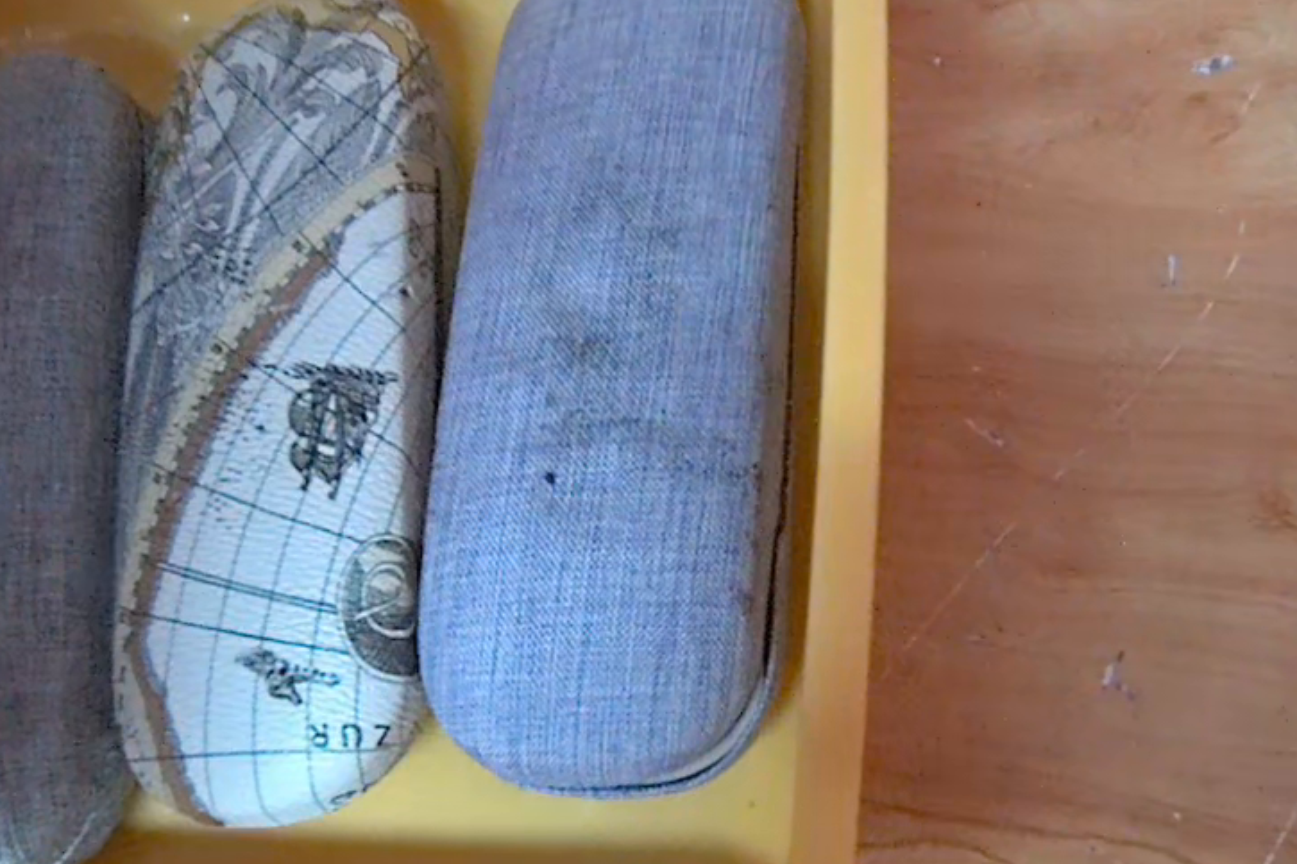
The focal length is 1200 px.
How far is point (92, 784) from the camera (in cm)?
22.0
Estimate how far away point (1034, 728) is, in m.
0.214
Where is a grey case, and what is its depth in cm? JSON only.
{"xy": [603, 585], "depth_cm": 19.6}
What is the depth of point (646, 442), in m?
0.200
